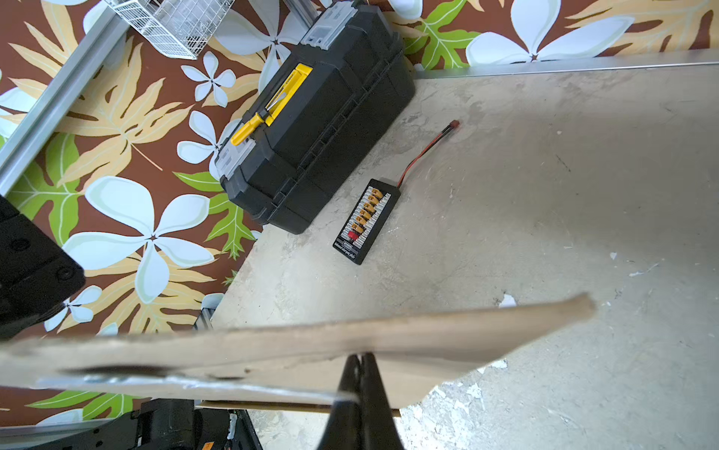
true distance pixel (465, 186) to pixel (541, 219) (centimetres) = 10.8
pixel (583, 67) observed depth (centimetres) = 36.1
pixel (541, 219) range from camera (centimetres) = 31.1
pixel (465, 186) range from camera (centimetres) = 38.5
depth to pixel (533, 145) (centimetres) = 35.2
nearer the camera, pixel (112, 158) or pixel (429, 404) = pixel (429, 404)
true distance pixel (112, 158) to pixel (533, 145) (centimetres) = 71.7
